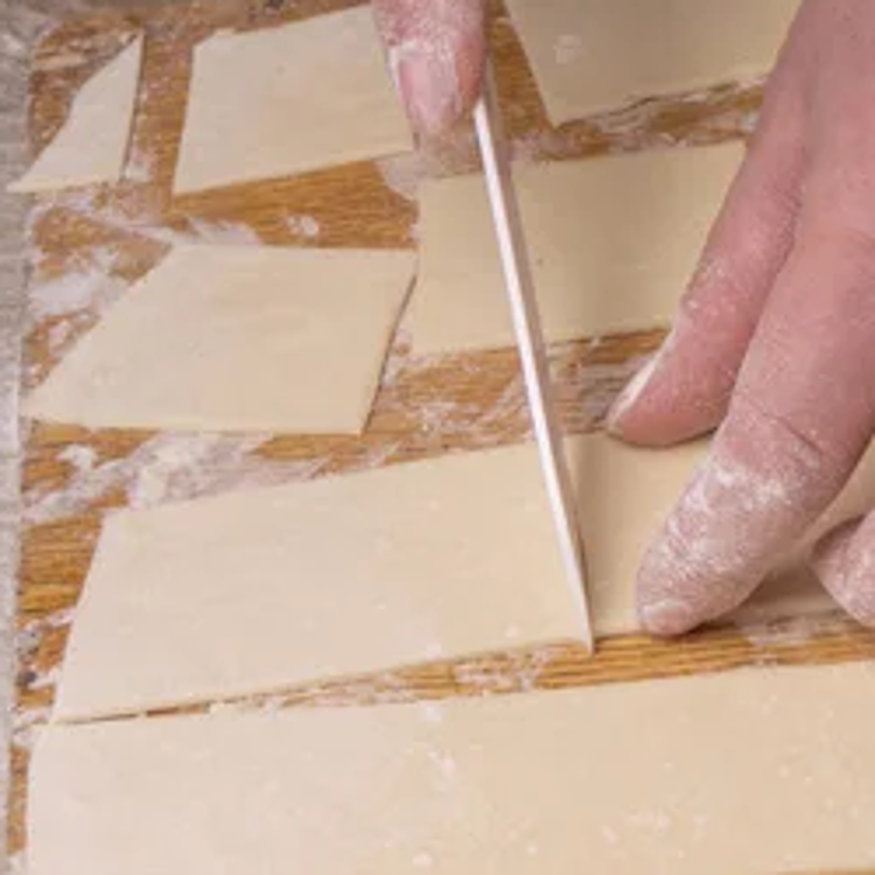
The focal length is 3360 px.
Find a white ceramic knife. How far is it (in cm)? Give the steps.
Pixel: (526, 341)
Edges: (484, 68), (589, 649)
Size in pixels = sqrt((589 - 484)**2 + (649 - 68)**2) = 590 px
True size ~ 13.0 cm
Distance = focal length * true size / size in pixels = 3360 * 13.0 / 590 = 74.0 cm
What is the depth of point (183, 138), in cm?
86.1
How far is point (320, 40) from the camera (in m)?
0.881
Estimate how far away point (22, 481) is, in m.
0.787
